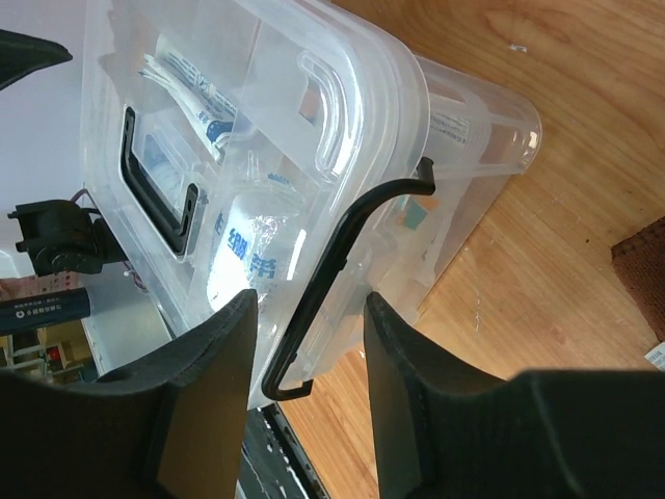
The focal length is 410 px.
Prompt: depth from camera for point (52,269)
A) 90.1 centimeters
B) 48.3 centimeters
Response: B

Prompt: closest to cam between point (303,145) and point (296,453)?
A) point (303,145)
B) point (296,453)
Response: A

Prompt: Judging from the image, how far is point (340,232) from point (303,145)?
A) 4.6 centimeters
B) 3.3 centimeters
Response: B

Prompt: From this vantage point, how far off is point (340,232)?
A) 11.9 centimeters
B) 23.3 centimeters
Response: A

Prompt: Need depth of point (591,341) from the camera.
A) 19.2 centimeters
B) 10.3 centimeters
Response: A

